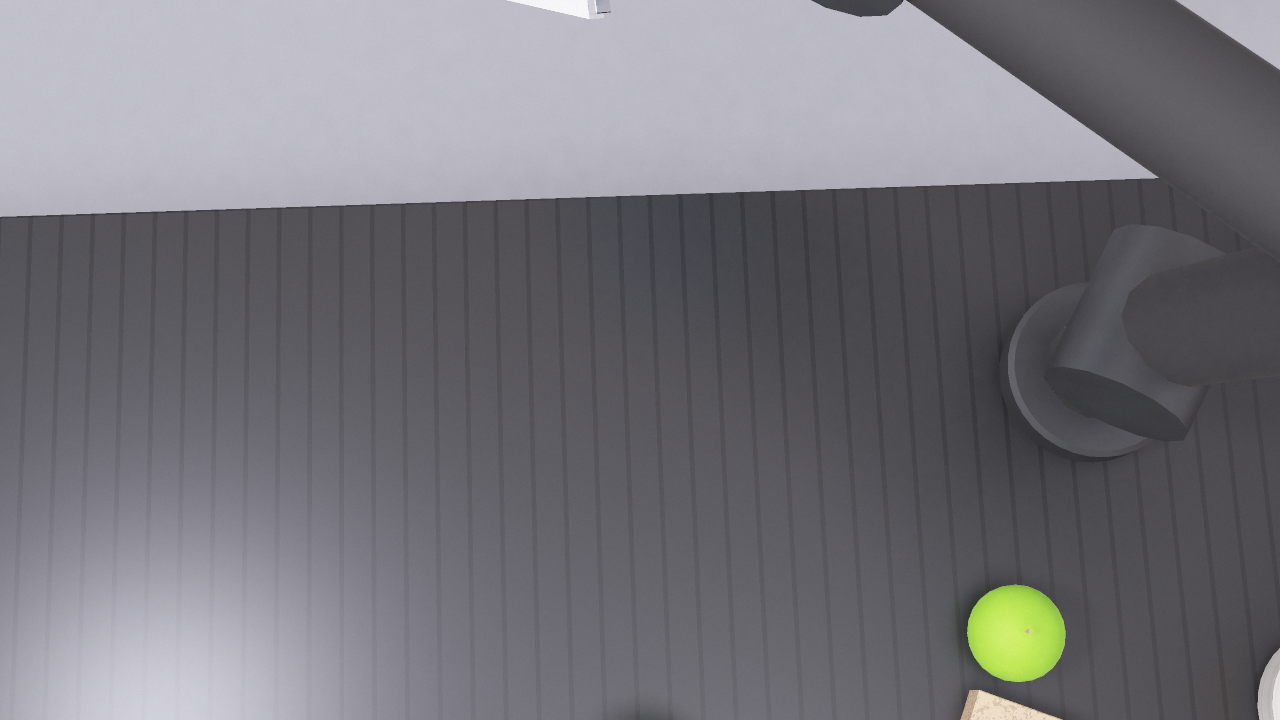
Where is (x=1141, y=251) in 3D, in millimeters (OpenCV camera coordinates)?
(318, -69, 1027)

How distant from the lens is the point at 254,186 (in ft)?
6.956

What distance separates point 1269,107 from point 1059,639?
0.454 m

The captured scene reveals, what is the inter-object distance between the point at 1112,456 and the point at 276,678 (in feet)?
2.021

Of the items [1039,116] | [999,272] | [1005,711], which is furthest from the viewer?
[1039,116]

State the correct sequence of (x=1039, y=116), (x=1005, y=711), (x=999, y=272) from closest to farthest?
(x=1005, y=711)
(x=999, y=272)
(x=1039, y=116)

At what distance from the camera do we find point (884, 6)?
0.876 meters

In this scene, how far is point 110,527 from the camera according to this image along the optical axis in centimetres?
117.1

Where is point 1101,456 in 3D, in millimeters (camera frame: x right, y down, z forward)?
(329, 69, 1156)

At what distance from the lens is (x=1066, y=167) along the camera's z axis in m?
2.136

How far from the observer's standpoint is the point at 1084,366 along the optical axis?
3.323 ft

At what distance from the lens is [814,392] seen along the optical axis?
119.5 centimetres

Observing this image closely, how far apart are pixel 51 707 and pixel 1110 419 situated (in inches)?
29.92

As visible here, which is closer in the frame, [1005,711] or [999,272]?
[1005,711]

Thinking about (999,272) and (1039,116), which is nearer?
(999,272)

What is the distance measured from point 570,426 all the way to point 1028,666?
364mm

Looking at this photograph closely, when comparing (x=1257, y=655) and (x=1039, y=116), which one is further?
(x=1039, y=116)

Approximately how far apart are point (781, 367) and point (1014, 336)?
0.557 feet

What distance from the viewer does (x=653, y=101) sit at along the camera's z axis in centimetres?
214.8

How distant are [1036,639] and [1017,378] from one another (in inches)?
7.37

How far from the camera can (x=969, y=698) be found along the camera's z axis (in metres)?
1.144

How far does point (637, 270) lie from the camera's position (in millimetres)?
1212

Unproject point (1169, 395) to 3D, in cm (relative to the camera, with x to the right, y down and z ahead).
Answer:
(32.7, 2.2, 100.1)
